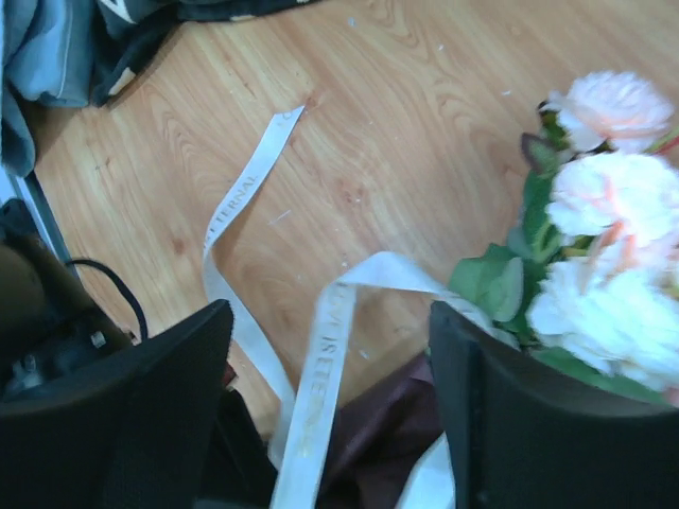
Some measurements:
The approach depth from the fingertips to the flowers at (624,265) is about five centimetres.
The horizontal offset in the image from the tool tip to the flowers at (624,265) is thirteen centimetres to the right.
